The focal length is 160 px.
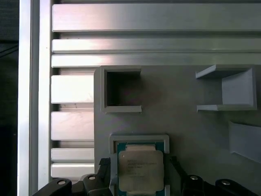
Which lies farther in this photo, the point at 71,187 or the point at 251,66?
the point at 251,66

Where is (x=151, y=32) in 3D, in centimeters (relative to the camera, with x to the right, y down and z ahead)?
(2.4, -7.5, 18.0)

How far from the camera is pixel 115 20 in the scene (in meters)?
0.179

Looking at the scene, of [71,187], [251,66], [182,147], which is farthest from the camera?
[182,147]

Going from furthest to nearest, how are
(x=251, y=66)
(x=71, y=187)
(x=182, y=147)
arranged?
(x=182, y=147) > (x=251, y=66) > (x=71, y=187)

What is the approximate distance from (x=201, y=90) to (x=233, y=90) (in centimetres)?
2.9

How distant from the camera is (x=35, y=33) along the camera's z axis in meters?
0.180

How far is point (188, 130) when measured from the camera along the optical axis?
168mm

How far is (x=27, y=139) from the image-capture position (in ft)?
0.574

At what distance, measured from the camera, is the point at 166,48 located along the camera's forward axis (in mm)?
179

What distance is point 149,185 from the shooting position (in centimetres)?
15.2

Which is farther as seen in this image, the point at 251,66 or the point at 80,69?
the point at 80,69

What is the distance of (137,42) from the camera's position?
0.588 feet

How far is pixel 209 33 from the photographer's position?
17.9 centimetres

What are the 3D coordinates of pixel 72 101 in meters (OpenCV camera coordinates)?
(-0.062, 0.002, 0.177)

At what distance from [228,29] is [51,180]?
0.255 m

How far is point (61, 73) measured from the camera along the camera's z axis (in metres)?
0.181

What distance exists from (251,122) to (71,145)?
0.194m

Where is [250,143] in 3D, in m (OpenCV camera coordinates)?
(0.107, 0.039, 0.142)

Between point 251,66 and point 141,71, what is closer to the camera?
point 251,66

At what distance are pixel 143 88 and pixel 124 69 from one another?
1.65 inches

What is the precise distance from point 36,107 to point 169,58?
0.156m

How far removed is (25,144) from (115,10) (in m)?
0.178
